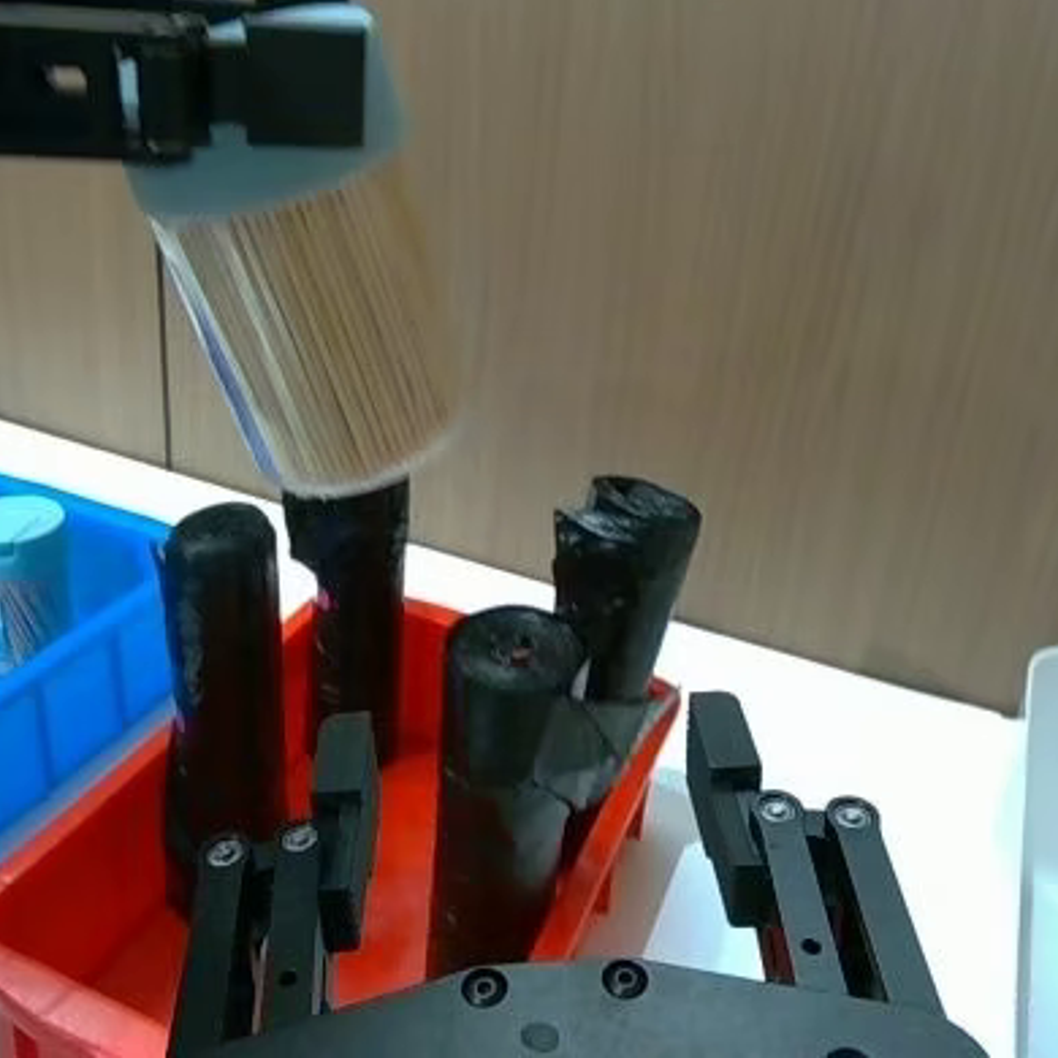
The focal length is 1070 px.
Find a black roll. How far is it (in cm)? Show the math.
Position in the image: (516, 657)
Endpoints: (441, 788), (563, 799)
Span in pixels = sqrt((563 - 441)^2 + (799 - 788)^2) = 122 px
Physical span ≈ 3.7 cm
Distance from the camera = focal length * physical span / span in pixels = 1070 * 3.7 / 122 = 32.5 cm
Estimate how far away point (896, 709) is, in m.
0.573
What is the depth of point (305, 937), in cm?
12.6
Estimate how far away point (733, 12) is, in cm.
51.5
